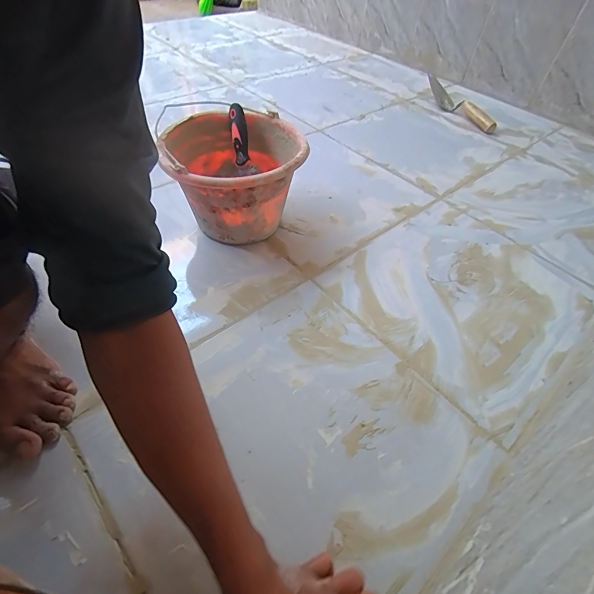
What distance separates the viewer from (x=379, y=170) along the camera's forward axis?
85.2 centimetres

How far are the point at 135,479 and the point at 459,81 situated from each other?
150.1 cm

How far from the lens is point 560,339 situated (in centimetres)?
55.9

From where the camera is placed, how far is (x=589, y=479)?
0.253 m

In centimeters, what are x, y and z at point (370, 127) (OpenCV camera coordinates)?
(21.1, -49.0, 102.0)

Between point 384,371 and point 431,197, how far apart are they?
482 mm

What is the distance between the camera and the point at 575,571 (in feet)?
0.639

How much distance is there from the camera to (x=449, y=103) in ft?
3.621

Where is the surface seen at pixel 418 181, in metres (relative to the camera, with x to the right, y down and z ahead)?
(0.286, -0.273, 0.832)

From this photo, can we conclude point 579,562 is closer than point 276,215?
Yes

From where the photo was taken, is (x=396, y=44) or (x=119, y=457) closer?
(x=119, y=457)

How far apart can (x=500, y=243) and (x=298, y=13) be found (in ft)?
5.166

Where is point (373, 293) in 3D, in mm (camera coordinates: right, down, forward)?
(129, -5, 597)

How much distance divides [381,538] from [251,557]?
0.169 meters

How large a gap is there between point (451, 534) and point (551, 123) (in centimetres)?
124.3

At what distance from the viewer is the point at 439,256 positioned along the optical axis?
0.666 meters

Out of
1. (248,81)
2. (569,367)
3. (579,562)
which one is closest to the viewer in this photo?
(579,562)

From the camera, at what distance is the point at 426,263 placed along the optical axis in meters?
0.651

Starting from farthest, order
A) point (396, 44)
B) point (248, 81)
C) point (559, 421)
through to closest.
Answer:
point (396, 44), point (248, 81), point (559, 421)

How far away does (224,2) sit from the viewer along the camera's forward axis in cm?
192.6

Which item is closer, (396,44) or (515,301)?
(515,301)

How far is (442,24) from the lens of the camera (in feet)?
4.074

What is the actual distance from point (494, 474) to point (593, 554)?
245 millimetres
